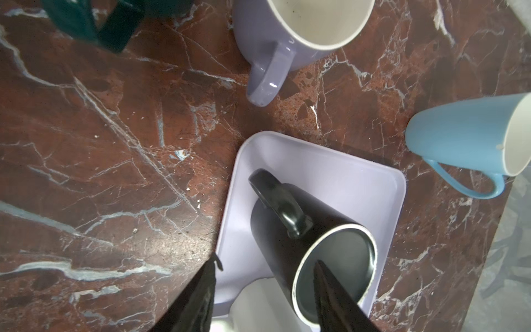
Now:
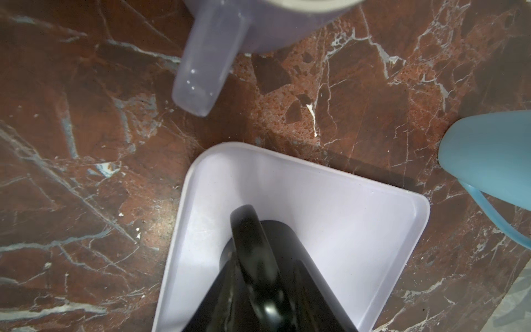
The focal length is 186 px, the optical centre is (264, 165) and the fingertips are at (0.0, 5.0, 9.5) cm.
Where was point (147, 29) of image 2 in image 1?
[212, 61]
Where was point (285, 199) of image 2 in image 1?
[302, 173]
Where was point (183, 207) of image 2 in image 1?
[234, 179]
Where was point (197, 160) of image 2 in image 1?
[243, 145]
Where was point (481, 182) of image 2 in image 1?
[439, 154]
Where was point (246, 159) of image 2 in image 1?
[274, 143]
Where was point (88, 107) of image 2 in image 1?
[174, 111]
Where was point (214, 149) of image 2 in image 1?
[253, 136]
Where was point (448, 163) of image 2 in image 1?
[414, 145]
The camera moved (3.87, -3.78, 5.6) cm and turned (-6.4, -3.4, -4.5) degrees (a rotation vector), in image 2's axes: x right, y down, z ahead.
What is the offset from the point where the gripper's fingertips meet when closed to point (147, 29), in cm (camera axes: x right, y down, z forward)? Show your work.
In image 1: (212, 61)
Lens distortion: small
Without the rotation = (212, 61) rotated by (6.4, 3.4, 4.5) degrees = (230, 30)
Shift in x = 230 - 147 = 83 px
Pixels from centre = 230 - 264 = -34 px
Depth = (focal length × move right - pixels from centre × move ahead) / shift = (186 × 3.87 - (-34) × 5.6) / 83 = (719.82 - (-190.4)) / 83 = 910.22 / 83 = 11.0 cm
Right of the camera ≈ -6.9 cm
Down from the camera ≈ -7.5 cm
Offset = (right, down, depth) - fingertips = (-6.9, -7.5, 11.0) - (0.0, 5.0, 9.5) = (-6.9, -12.5, 1.5) cm
Would the fingertips close on that exact spot? no
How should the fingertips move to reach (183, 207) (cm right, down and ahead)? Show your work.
In image 1: (234, 179)
Lens distortion: small
Without the rotation = (234, 179) rotated by (6.4, 3.4, 4.5) degrees = (245, 156)
Shift in x = 245 - 183 = 62 px
Pixels from centre = 245 - 264 = -19 px
Depth = (focal length × move right - pixels from centre × move ahead) / shift = (186 × 3.87 - (-19) × 5.6) / 62 = (719.82 - (-106.4)) / 62 = 826.22 / 62 = 13.3 cm
Right of the camera ≈ -5.8 cm
Down from the camera ≈ 2.8 cm
Offset = (right, down, depth) - fingertips = (-5.8, 2.8, 13.3) - (0.0, 5.0, 9.5) = (-5.8, -2.2, 3.8) cm
Would the fingertips close on that exact spot? no
